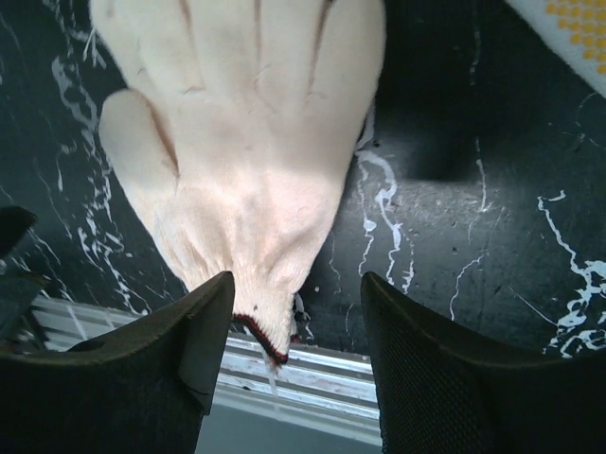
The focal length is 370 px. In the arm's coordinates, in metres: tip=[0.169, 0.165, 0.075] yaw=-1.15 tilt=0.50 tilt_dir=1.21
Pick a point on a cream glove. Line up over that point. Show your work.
Cream glove: at (230, 132)
Where the gripper would land: (334, 225)
Error right in the picture ≈ -0.056 m
Error up in the picture ≈ 0.041 m
Picture right, in the arm's axes = (cos(yaw), sin(yaw)) = (cos(-1.15), sin(-1.15)) = (0.408, -0.913)
Picture up, in the arm's axes = (-sin(yaw), cos(yaw)) = (0.913, 0.408)
Move = error right · picture right + error up · picture up = -0.056 · (0.408, -0.913) + 0.041 · (0.913, 0.408) = (0.015, 0.068) m
Goal = tip + move = (0.169, 0.165) + (0.015, 0.068) = (0.184, 0.233) m
Length of the move = √(0.015² + 0.068²) = 0.070 m
Lined up to begin with (within 0.02 m)? 0.070 ≥ 0.02, so no
